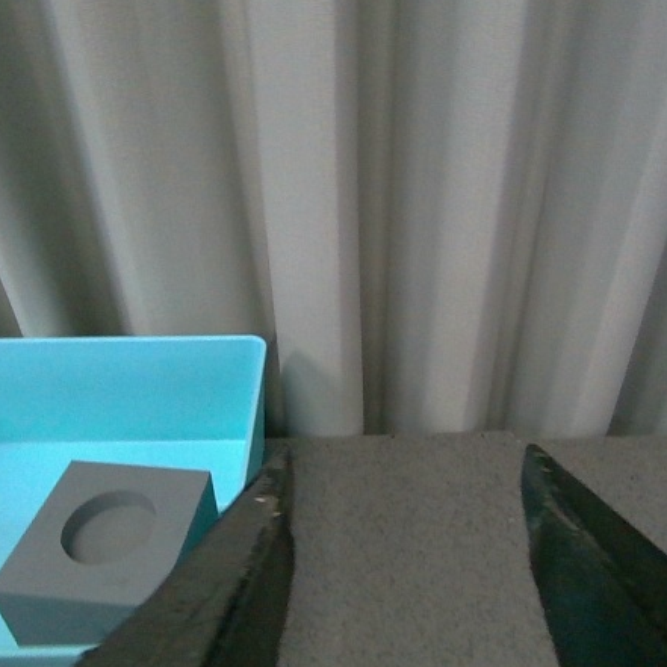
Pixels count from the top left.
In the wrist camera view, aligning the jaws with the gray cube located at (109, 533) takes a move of 14.4 cm left and 20.3 cm down.
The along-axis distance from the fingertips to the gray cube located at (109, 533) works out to 15.9 cm.
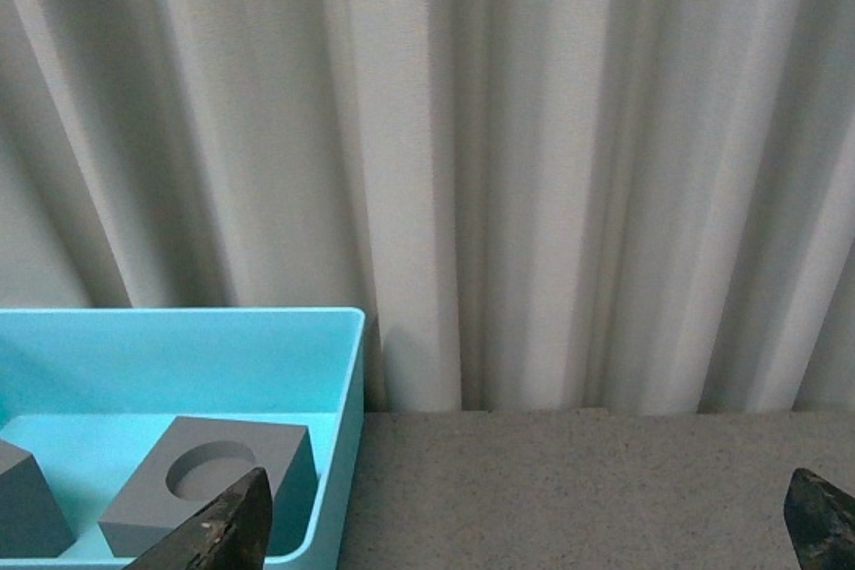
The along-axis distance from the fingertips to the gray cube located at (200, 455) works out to 22.6 cm.
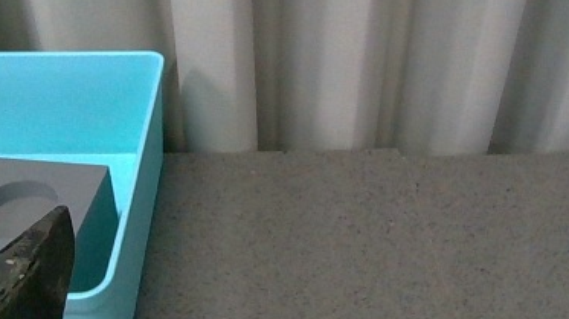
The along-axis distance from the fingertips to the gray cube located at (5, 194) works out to 22.7 cm.
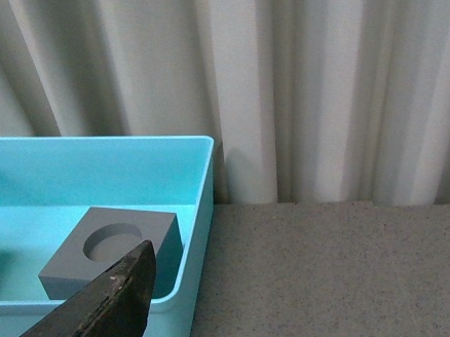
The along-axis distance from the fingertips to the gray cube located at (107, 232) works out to 22.6 cm.
